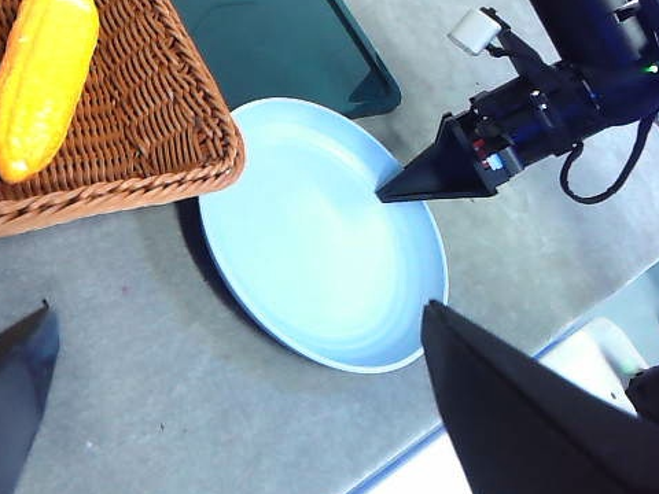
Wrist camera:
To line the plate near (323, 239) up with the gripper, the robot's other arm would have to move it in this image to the left.
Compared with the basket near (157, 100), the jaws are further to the right in the image.
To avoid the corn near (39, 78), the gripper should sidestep right.
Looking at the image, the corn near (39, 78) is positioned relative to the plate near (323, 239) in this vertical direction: up.
